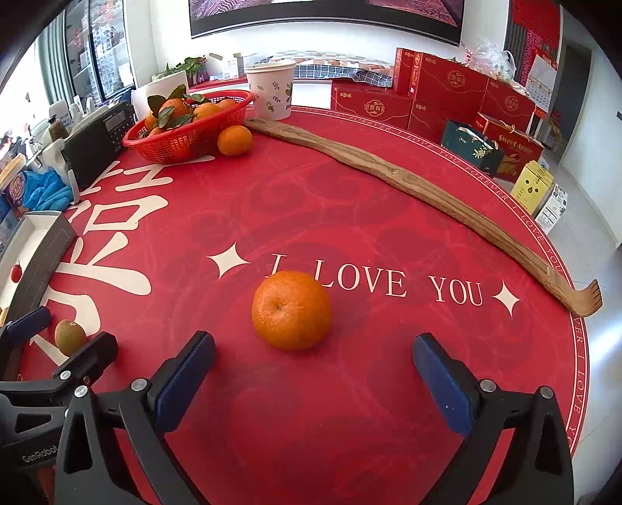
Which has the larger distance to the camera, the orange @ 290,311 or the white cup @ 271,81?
white cup
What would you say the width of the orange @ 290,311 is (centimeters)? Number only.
3.3
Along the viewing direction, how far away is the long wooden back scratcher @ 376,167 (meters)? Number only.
0.193
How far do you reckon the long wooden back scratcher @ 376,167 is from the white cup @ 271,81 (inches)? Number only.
7.3
